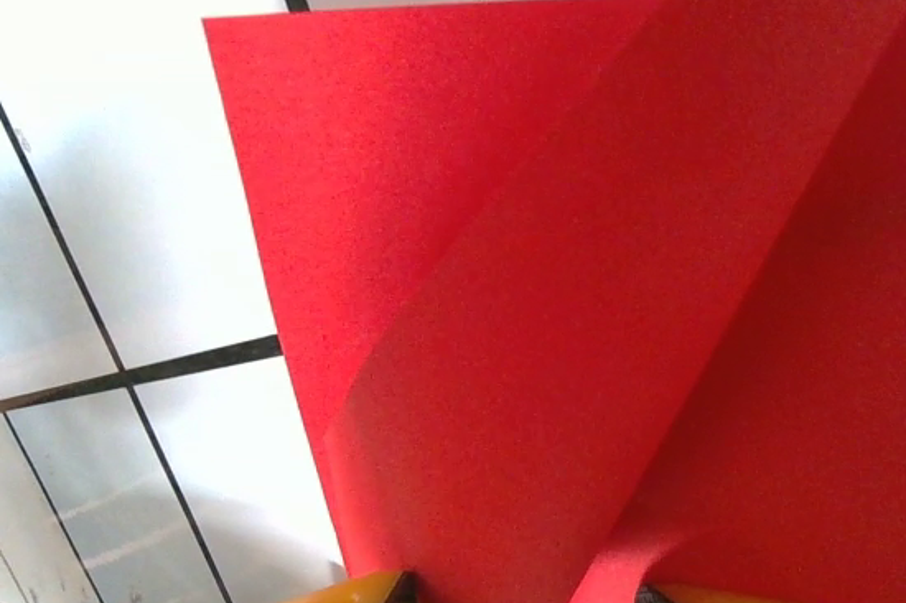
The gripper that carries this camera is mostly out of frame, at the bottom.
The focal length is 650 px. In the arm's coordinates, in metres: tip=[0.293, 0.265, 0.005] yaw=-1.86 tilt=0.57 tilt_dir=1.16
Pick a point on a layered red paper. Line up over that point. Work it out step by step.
Layered red paper: at (661, 289)
Going straight down, the gripper lands at: (541, 601)
Offset right in the image ≈ 0.016 m
Offset up in the image ≈ 0.050 m
Image right, in the arm's axes = (cos(yaw), sin(yaw)) = (cos(-1.86), sin(-1.86)) = (-0.285, -0.958)
Image up, in the arm's axes = (-sin(yaw), cos(yaw)) = (0.958, -0.285)
Move = offset right * image right + offset up * image up = 0.016 * (-0.285, -0.958) + 0.050 * (0.958, -0.285) = (0.043, -0.030) m
New position = tip + move = (0.293, 0.265) + (0.043, -0.030) = (0.336, 0.235) m
Length of the move = sqrt(0.043^2 + (-0.030)^2) = 0.052 m
Lined up before the move (within 0.02 m)? 0.052 >= 0.02, so no
